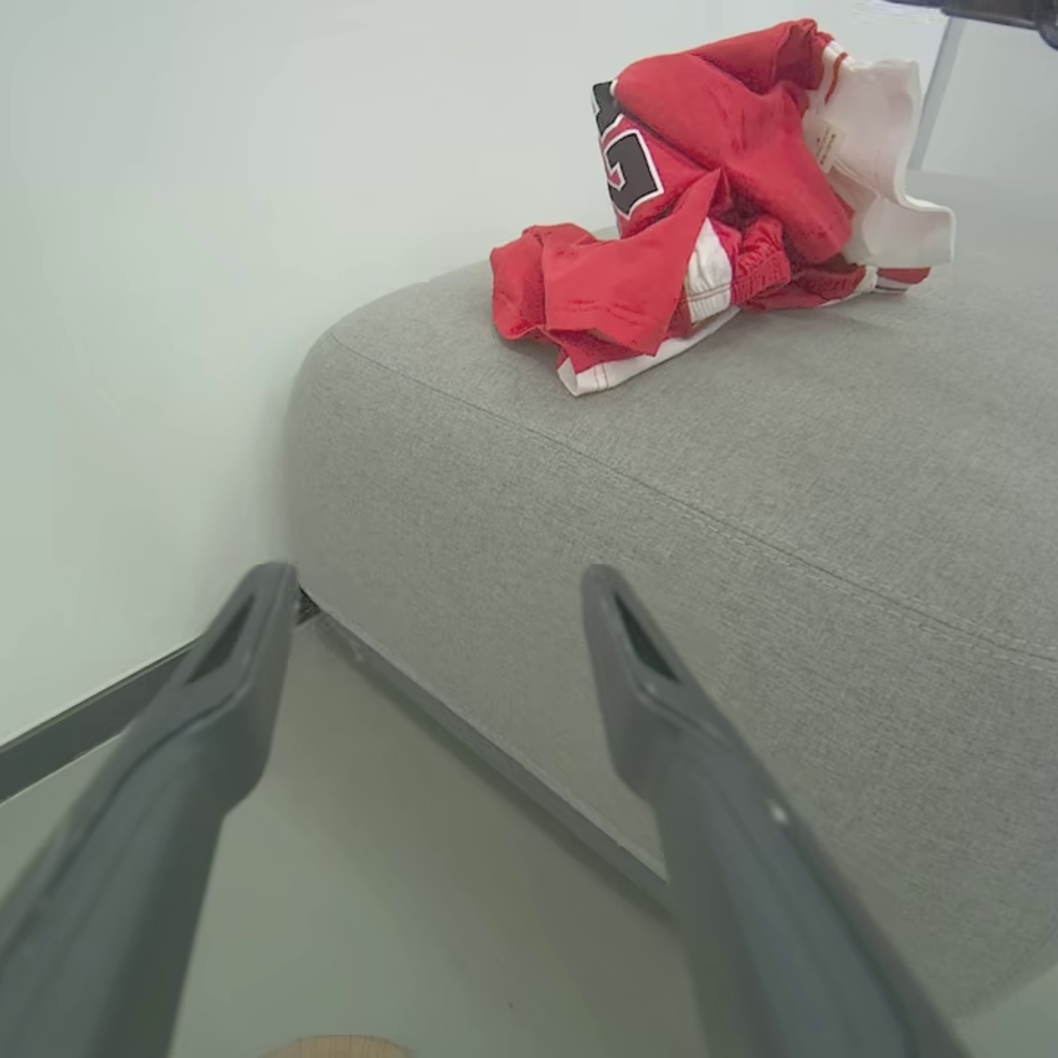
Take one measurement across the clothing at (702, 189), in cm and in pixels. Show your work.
Actual size: about 15.4 cm
Edges: (659, 56), (742, 309)
Size in the image = sqrt((742 - 659)^2 + (309 - 56)^2) = 266 px
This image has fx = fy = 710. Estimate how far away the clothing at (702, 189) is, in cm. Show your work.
Depth = focal length * actual size / size in the image = 710 * 15.4 / 266 = 41.1 cm
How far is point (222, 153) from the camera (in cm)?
46.7
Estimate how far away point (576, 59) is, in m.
0.650
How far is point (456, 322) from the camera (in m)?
0.475
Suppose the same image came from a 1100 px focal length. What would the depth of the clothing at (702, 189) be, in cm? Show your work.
Depth = focal length * actual size / size in the image = 1100 * 15.4 / 266 = 63.7 cm
